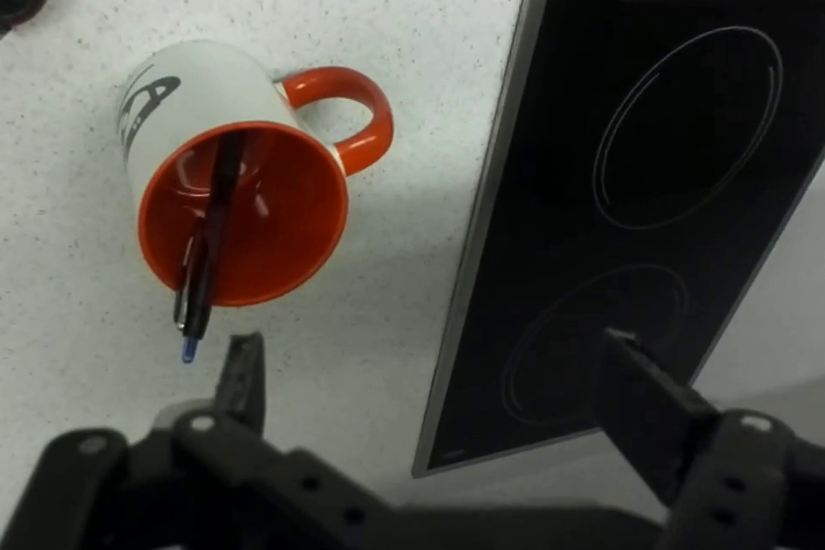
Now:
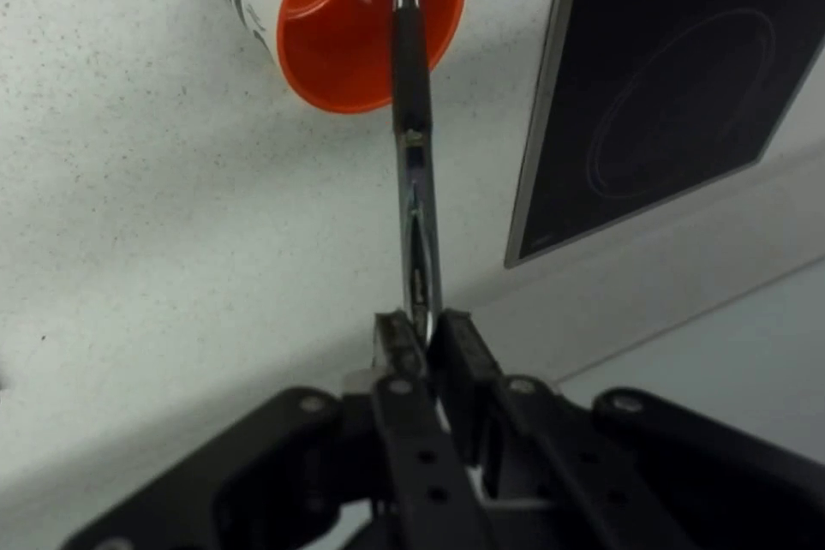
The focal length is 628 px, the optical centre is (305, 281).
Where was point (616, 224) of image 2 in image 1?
[532, 449]
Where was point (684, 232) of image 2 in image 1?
[603, 468]
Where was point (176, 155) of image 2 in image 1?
[59, 305]
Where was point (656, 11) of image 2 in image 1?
[570, 253]
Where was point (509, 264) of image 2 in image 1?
[417, 473]
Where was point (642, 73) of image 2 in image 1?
[557, 307]
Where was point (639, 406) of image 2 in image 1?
on the gripper
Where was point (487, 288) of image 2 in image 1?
[392, 494]
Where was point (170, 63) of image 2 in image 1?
[65, 216]
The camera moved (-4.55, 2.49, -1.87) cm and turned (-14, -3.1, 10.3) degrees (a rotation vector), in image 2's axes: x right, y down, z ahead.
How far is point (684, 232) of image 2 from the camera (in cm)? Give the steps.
Match in image 1: (603, 468)
Lens distortion: small
With the camera's turn undone = (603, 468) rotated by (14, 3.1, -10.3) degrees = (651, 255)
Parallax in x = 651 - 684 = -33 px
Pixels from centre = 651 - 305 = 346 px
Depth = (focal length · move right - pixels from centre · move ahead) / parallax = (628 · (-4.55) - 346 · (-1.87)) / (-33) = (-2857.4 - (-647.02)) / (-33) = -2210.38 / (-33) = 67.0 cm
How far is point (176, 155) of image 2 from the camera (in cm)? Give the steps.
Match in image 1: (59, 305)
Lens distortion: small
With the camera's turn undone = (59, 305) rotated by (14, 3.1, -10.3) degrees = (89, 192)
Parallax in x = 89 - 176 = -87 px
Pixels from centre = 89 - 305 = -216 px
Depth = (focal length · move right - pixels from centre · move ahead) / parallax = (628 · (-4.55) - (-216) · (-1.87)) / (-87) = (-2857.4 - 403.92) / (-87) = -3261.32 / (-87) = 37.5 cm
